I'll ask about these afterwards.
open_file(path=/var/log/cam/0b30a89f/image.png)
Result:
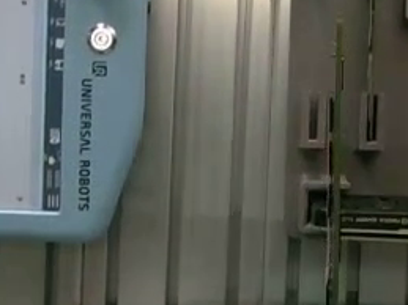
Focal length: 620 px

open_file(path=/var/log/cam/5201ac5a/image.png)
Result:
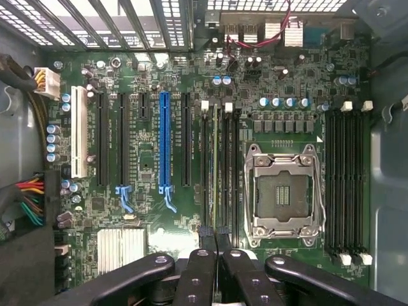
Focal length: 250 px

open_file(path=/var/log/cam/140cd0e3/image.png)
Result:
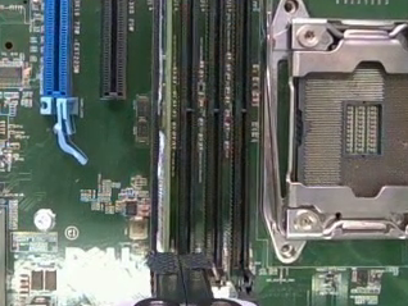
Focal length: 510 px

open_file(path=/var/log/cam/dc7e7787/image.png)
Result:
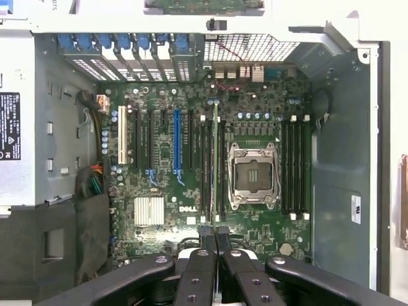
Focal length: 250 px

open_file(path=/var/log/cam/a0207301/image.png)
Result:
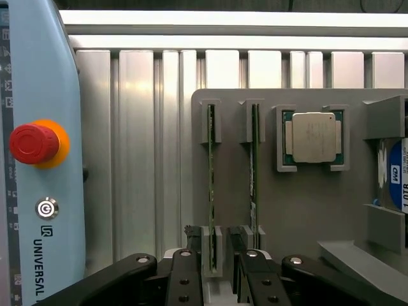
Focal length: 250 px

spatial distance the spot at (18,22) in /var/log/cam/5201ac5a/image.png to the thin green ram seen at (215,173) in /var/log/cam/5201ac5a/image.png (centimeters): 20.3
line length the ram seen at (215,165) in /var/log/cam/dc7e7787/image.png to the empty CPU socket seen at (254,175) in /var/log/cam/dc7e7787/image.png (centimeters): 6.4
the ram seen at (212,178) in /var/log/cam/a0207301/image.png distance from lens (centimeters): 21.4
